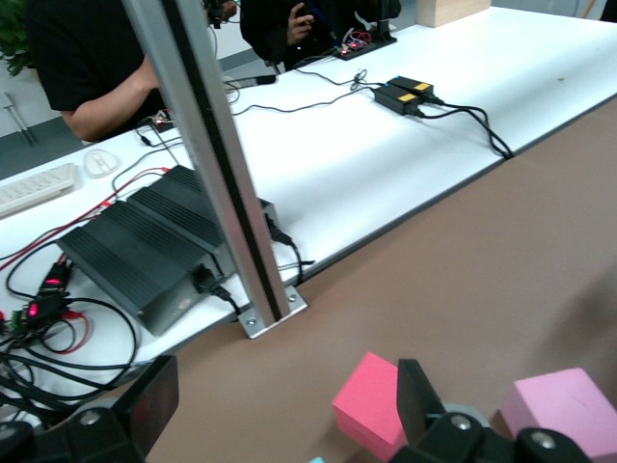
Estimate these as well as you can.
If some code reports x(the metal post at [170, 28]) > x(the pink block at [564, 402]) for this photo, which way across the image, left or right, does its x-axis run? left
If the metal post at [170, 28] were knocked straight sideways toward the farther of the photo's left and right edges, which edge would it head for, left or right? right
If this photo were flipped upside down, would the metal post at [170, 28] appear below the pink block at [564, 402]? yes
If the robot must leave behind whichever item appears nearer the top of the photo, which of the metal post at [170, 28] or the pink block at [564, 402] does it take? the pink block
